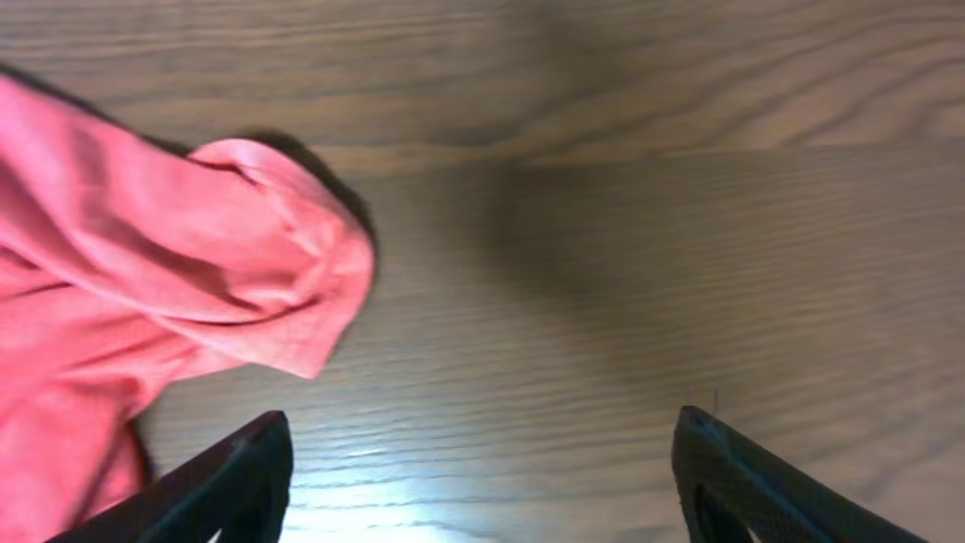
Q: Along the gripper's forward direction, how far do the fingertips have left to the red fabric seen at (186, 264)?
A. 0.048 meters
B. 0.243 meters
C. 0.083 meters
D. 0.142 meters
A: D.
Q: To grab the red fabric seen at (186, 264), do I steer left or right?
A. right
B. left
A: B.
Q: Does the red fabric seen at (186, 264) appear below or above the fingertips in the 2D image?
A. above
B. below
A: A.
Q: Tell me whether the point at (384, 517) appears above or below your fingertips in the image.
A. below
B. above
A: A.
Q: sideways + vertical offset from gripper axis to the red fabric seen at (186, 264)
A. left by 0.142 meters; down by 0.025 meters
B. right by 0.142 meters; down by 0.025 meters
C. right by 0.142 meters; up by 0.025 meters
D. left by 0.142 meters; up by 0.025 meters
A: A.
